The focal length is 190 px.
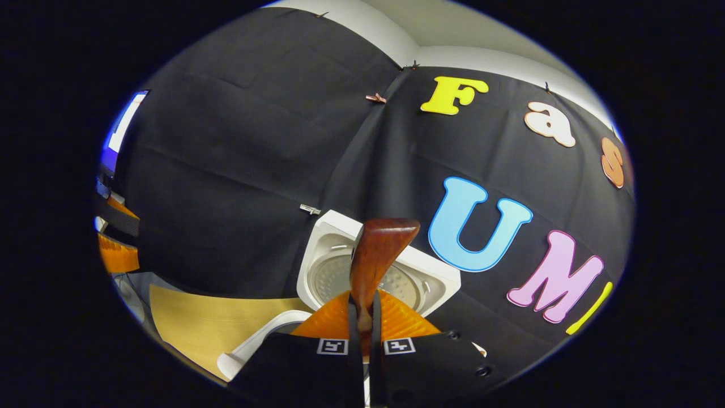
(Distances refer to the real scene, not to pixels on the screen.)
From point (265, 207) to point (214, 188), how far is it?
295 mm

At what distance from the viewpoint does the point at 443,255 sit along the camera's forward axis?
1.859 ft

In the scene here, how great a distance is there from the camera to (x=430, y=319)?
522mm

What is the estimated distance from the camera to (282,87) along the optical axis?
1.880ft

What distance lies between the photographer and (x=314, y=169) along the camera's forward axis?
89.5 cm

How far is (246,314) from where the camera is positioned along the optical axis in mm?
359

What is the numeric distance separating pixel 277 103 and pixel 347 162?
487 mm

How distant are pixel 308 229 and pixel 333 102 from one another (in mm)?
789

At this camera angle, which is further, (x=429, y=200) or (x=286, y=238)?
(x=286, y=238)

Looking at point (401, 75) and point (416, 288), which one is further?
point (401, 75)

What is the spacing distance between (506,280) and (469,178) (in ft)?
1.379

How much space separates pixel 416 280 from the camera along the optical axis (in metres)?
0.230

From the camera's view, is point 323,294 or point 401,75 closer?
point 323,294

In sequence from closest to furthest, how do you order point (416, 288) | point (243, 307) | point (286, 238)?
point (416, 288)
point (243, 307)
point (286, 238)

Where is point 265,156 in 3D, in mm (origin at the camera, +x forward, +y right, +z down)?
(707, -442, -262)

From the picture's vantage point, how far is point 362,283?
0.104 meters

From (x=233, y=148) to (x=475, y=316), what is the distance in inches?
46.69

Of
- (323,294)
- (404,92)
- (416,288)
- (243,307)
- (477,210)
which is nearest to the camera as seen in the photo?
(416,288)

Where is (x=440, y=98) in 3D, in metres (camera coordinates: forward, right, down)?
(0.635, 0.358, -0.573)

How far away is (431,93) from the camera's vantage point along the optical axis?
0.659 meters

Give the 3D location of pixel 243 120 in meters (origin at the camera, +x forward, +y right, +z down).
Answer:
(0.549, -0.504, -0.415)

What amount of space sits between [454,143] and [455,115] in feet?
0.538

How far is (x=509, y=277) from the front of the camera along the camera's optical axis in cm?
39.7
